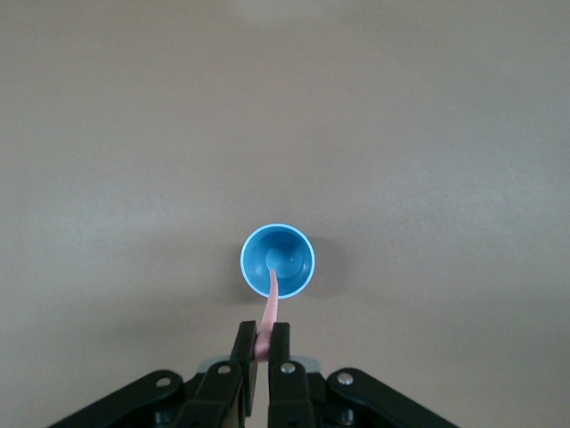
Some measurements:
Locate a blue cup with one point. (x=290, y=259)
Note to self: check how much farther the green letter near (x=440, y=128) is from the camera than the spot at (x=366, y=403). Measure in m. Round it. There isn't a green letter in this view.
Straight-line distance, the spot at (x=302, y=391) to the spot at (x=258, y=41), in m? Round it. ~0.51 metres
